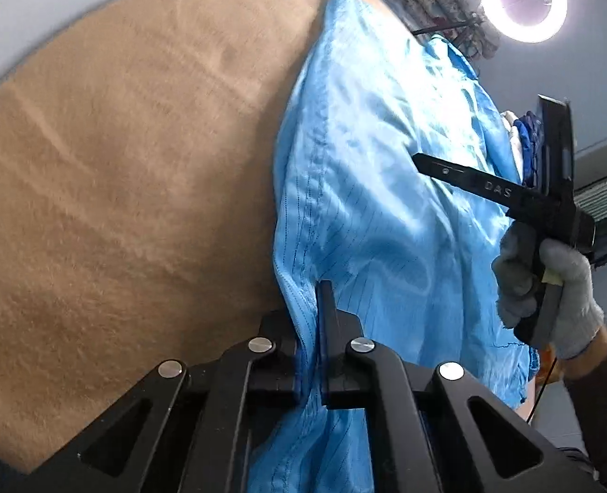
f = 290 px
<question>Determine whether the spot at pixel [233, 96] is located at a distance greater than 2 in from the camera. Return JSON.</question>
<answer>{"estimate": true}</answer>
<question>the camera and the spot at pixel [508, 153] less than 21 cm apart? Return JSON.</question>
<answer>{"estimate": false}</answer>
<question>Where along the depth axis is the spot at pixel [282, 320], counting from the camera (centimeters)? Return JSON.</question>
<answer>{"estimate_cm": 9.7}</answer>
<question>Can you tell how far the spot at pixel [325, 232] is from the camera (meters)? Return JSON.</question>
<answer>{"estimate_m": 0.128}</answer>
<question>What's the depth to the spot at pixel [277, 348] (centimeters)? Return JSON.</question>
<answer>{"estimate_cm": 8.3}</answer>
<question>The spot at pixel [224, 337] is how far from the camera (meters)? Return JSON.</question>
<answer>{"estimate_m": 0.108}</answer>
